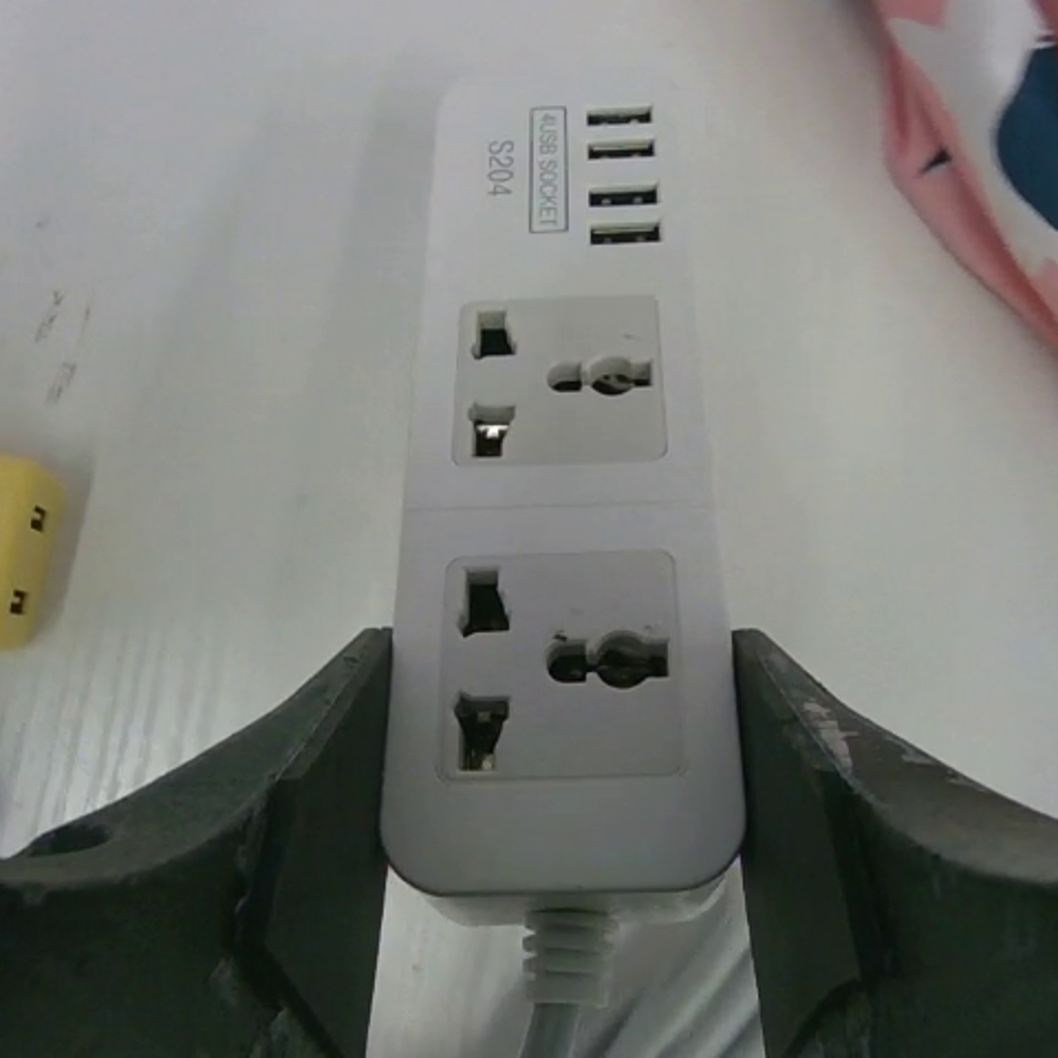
Q: How much jaw opening does the white power strip require?
A: 4.5 cm
Q: What's the camera's distance to the white power strip?
A: 12.4 cm
